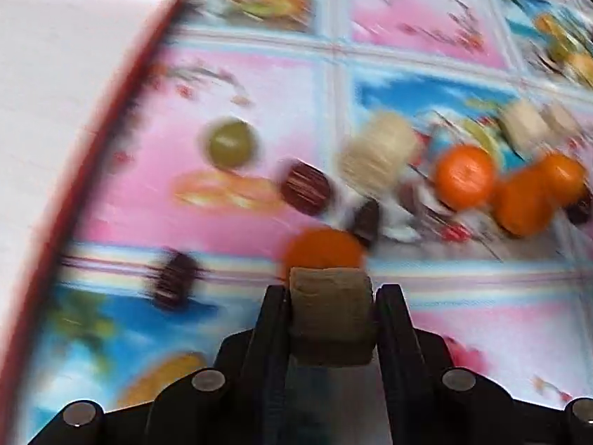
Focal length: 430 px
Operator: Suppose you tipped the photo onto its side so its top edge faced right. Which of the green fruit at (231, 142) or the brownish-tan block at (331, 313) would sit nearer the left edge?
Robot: the brownish-tan block
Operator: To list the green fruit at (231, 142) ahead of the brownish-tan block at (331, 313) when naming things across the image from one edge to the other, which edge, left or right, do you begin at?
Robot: left
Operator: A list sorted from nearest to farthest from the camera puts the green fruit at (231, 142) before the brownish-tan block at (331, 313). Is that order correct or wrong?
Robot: wrong
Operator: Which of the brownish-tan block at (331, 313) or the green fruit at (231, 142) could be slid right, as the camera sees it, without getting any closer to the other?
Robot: the brownish-tan block
